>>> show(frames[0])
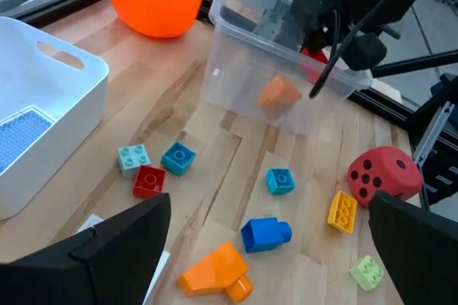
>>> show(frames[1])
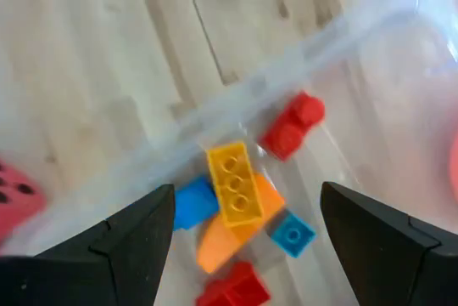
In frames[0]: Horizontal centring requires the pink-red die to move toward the left.
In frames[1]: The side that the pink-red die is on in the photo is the left.
